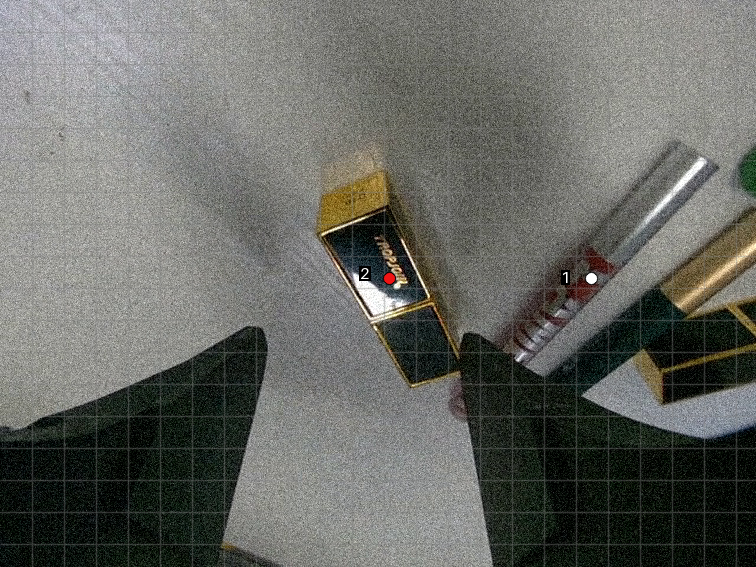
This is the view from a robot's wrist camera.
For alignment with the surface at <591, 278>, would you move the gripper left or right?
Right.
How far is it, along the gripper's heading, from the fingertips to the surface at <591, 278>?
2 centimeters.
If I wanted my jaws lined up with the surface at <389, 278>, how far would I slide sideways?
1 centimeter right.
